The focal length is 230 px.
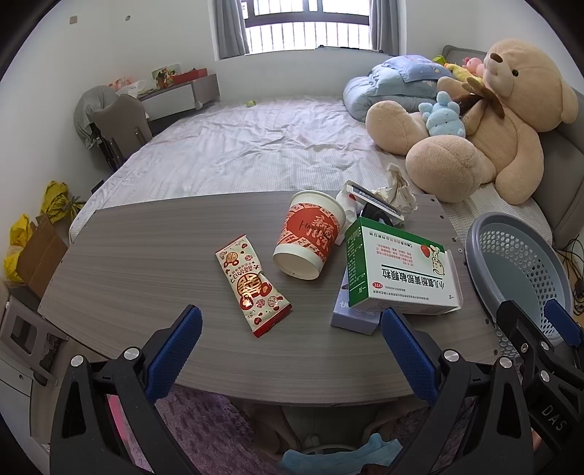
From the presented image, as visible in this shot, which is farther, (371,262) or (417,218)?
(417,218)

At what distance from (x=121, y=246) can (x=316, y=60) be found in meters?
1.729

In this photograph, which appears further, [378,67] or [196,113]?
[196,113]

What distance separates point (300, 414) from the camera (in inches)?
23.52

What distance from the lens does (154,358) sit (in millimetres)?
64

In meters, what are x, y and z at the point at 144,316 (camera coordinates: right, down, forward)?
(-0.187, 0.091, 0.227)

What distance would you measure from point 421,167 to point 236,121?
0.965 metres

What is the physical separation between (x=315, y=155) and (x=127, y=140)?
1.326 meters

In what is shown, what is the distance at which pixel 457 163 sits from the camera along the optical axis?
366 millimetres

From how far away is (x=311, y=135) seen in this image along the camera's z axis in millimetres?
807

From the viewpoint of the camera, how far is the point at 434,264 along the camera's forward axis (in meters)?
0.200

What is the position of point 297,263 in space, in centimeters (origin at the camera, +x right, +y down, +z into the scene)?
(0.5, 1.9, 22.8)

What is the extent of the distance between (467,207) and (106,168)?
220.6 centimetres

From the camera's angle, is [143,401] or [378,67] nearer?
[143,401]

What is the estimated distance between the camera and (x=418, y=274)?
185 mm

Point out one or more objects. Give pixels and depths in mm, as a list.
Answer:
- grey table (145,255): 297 mm
- bed (255,154): 710 mm
- paper cup (308,238): 224 mm
- pale flat box (356,316): 188 mm
- snack wrapper (252,287): 238 mm

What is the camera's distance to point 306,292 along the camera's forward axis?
0.245 m

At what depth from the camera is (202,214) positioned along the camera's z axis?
13.83 inches
